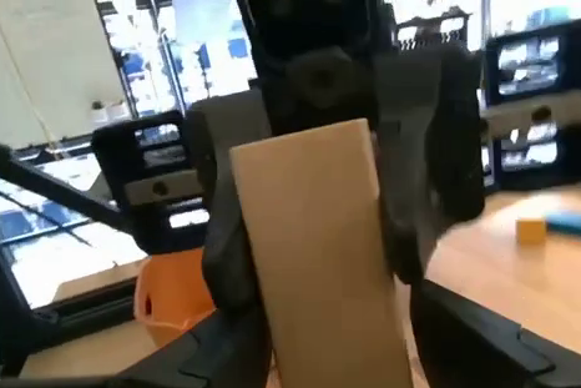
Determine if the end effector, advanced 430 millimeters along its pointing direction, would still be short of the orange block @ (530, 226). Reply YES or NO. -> NO.
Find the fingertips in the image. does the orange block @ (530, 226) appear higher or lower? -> Higher.
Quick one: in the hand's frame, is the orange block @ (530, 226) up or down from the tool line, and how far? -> 10.2 centimeters down.
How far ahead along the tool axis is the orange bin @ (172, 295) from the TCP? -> Approx. 25.3 centimeters.
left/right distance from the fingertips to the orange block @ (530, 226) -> 23.1 centimeters right.
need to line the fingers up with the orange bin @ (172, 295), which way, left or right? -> Left.
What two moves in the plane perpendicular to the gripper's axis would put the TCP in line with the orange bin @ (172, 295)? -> 14.6 centimeters left; 14.8 centimeters down.
